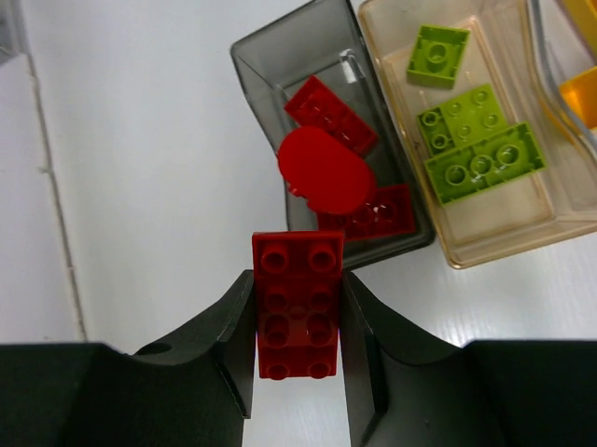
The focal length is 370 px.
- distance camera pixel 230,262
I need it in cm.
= 30.5
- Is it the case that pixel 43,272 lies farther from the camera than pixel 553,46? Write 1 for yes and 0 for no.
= 1
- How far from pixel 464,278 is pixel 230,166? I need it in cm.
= 19.9
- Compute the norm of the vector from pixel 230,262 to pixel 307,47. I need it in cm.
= 17.5
